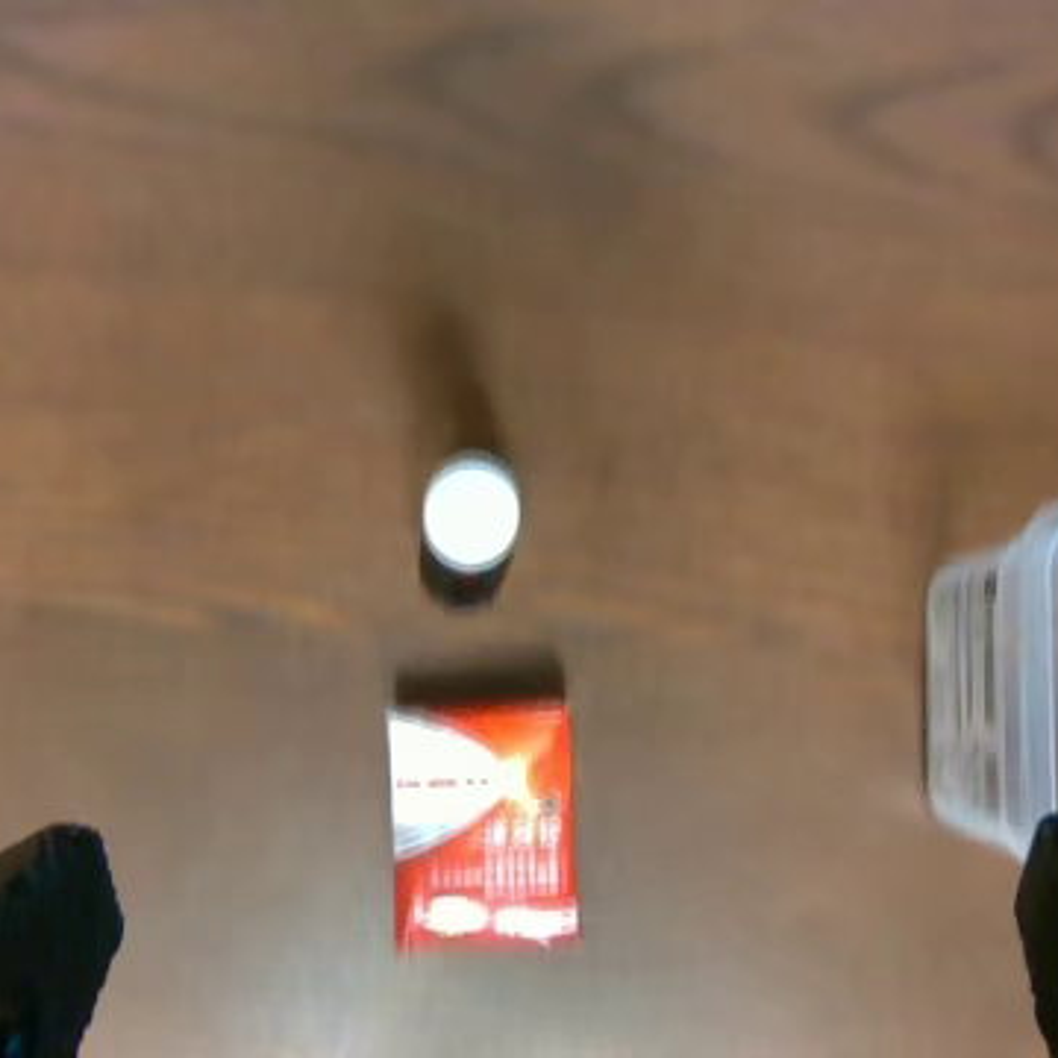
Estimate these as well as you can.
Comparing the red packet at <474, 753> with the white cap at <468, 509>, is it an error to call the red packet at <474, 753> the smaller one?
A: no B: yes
B
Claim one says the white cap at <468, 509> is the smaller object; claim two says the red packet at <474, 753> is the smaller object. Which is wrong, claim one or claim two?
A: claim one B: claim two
B
